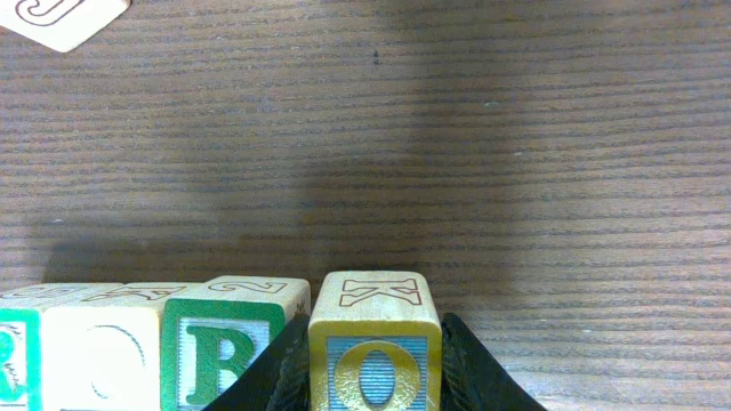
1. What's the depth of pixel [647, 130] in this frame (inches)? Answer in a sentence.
From the lens, pixel [647, 130] is about 4.4 in away.
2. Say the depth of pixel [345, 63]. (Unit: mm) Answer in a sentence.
From the viewpoint of this photo, pixel [345, 63] is 116 mm away.
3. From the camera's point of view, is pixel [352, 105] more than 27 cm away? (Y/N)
N
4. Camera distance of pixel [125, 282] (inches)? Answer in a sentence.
The estimated depth of pixel [125, 282] from the camera is 4.7 in.
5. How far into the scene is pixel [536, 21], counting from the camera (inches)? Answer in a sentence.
The z-distance from the camera to pixel [536, 21] is 4.4 in.
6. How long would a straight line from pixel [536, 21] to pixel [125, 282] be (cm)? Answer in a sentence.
As the crow flies, pixel [536, 21] to pixel [125, 282] is 15.4 cm.
